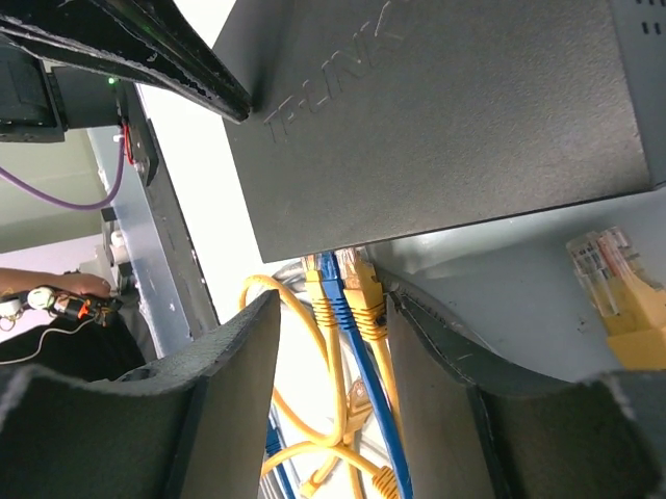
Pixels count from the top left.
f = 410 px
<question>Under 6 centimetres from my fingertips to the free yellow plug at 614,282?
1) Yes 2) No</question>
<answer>2</answer>
